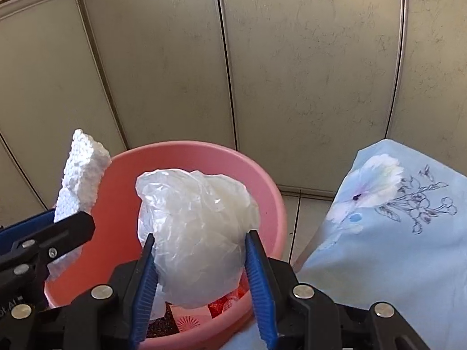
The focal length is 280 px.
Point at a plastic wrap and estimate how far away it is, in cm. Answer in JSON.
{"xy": [199, 217], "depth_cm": 11.1}
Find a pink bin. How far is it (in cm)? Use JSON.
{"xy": [114, 244], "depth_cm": 32.1}
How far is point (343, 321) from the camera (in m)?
0.064
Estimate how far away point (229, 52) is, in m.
0.589
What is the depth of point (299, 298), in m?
0.072
